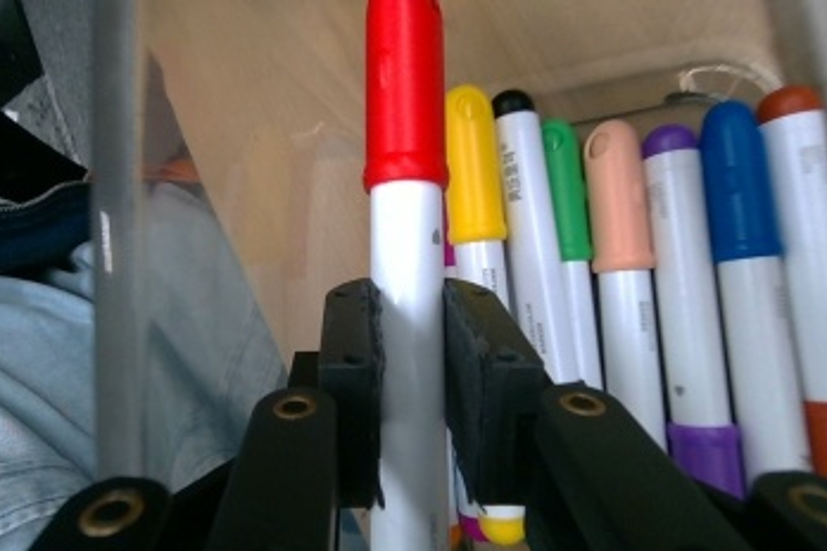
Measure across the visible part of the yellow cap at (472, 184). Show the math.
True size: about 4.8 cm
Opposite edges: (464, 86), (478, 242)
Size in pixels = sqrt((478 - 464)^2 + (242 - 86)^2) = 157 px
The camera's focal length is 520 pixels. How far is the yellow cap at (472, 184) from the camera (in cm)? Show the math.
Depth = focal length * true size / size in pixels = 520 * 4.8 / 157 = 15.9 cm
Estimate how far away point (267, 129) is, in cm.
22.1
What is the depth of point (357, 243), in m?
0.203
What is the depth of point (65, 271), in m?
0.321
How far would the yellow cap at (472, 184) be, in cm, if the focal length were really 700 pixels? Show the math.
Depth = focal length * true size / size in pixels = 700 * 4.8 / 157 = 21.4 cm
